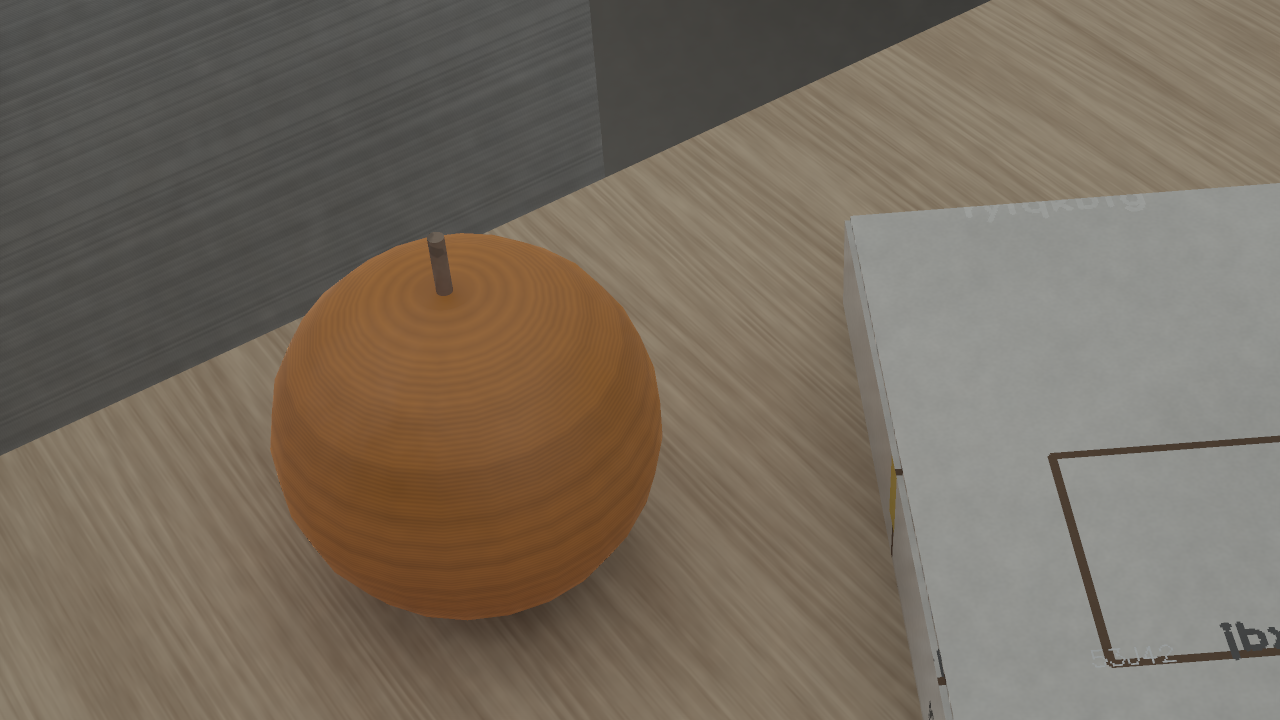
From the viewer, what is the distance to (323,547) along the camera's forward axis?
284mm

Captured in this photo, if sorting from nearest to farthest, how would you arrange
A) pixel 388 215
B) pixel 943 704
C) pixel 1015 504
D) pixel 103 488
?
pixel 943 704
pixel 1015 504
pixel 103 488
pixel 388 215

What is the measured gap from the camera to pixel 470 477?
26.8 centimetres

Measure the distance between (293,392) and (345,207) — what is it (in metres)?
0.462

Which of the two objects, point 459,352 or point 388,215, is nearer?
point 459,352

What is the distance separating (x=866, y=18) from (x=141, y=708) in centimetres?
168.5

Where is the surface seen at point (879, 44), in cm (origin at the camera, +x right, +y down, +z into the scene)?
(23.7, -31.2, 187.0)

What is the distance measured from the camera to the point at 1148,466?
0.959 ft

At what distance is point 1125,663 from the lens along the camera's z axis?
265 mm

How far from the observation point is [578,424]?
0.897 feet

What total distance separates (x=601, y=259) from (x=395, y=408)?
10.7cm

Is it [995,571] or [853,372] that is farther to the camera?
[853,372]

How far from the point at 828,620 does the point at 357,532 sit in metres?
0.077

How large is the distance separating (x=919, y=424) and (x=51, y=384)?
47.7 centimetres

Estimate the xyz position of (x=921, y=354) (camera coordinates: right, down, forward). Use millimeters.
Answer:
(47, -1, 313)

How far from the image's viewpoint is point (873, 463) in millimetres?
325

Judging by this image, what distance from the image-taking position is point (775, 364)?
34.4 centimetres

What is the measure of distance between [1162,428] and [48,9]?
1.436ft

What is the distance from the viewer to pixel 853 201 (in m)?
0.377

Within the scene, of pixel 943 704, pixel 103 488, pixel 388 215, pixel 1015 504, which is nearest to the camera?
pixel 943 704

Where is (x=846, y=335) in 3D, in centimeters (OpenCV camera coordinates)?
(3.8, -0.5, 34.9)

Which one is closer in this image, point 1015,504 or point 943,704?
point 943,704

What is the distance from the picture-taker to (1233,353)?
0.309 m
